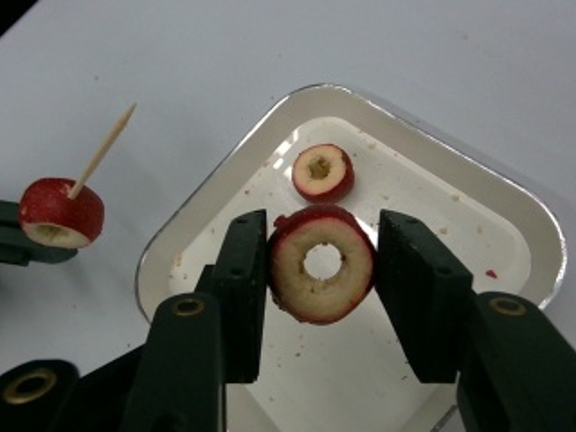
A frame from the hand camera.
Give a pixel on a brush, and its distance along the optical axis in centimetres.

No brush in this image

Where in the image do you see a steel tray, and how far from the camera (in centimetres)?

(539, 225), 14.8 cm

At which pixel can you see the smaller cored red fruit, and how far away, in centimetres?

(323, 173), 19.0 cm

